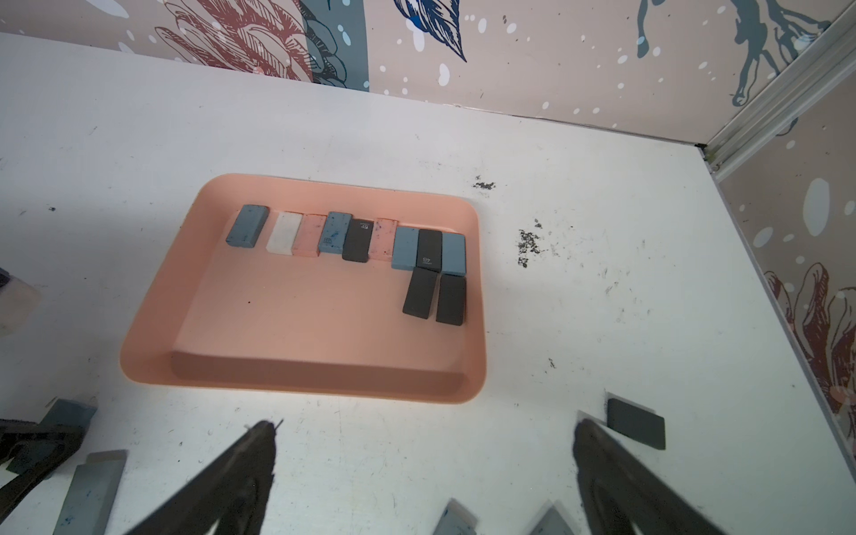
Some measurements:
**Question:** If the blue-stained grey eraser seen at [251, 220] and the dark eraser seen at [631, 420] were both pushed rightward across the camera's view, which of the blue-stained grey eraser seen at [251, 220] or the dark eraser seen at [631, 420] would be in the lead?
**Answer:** the dark eraser

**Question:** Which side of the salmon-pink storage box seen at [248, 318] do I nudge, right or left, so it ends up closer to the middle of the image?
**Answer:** left

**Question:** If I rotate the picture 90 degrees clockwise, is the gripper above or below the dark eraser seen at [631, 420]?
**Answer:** above

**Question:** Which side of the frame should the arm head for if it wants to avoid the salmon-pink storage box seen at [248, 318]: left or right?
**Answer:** right

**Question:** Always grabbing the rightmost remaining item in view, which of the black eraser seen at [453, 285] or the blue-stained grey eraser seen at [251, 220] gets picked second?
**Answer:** the blue-stained grey eraser

